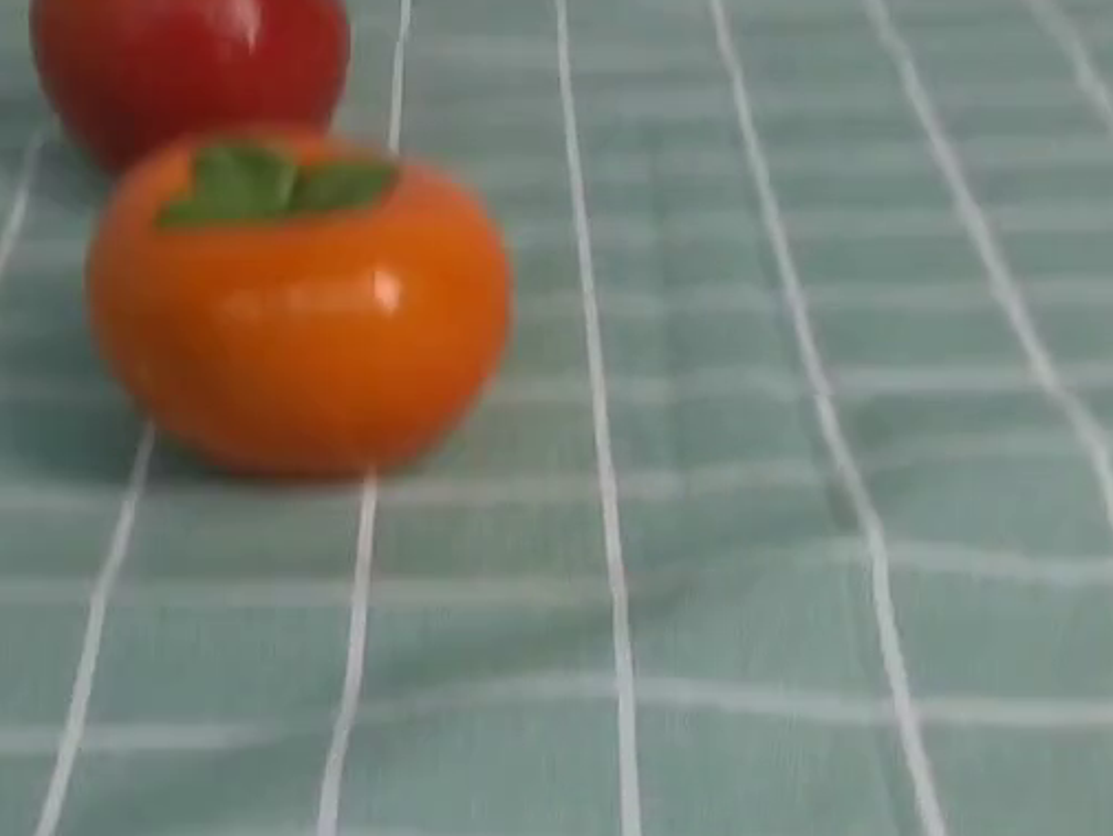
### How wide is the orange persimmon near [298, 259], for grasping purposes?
I'd estimate 0.081 meters.

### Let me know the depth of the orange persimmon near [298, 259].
That's 0.366 meters.

